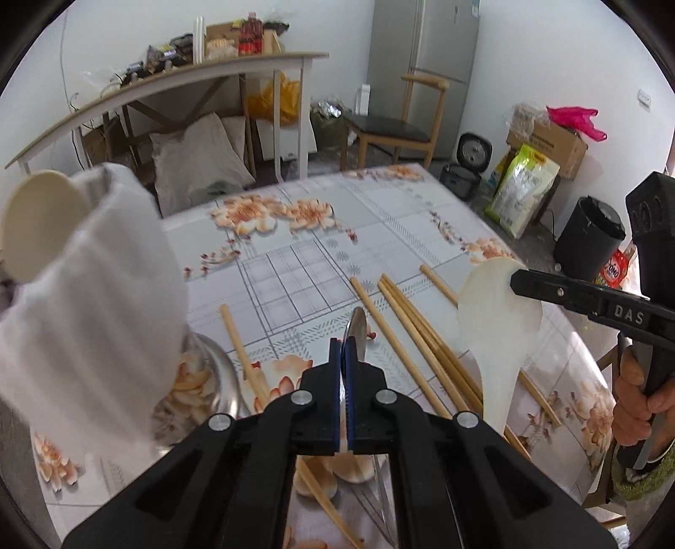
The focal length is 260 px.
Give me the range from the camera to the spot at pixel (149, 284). The depth at the spot at pixel (149, 284) is 8.0 cm.
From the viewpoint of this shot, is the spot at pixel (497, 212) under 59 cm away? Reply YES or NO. NO
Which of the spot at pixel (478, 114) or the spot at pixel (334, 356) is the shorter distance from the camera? The nearer to the camera, of the spot at pixel (478, 114) and the spot at pixel (334, 356), is the spot at pixel (334, 356).
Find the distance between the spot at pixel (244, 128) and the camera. The depth of the spot at pixel (244, 128) is 111.2 cm.
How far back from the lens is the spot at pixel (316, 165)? The distance between the lens and the spot at pixel (316, 165) is 150.2 cm.
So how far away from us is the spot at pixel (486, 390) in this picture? Along the camera's viewing axis, the spot at pixel (486, 390) is 15.1 cm out.
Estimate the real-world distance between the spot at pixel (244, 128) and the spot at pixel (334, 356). The estimated distance from the spot at pixel (334, 356) to the spot at pixel (244, 128) is 140.1 cm.
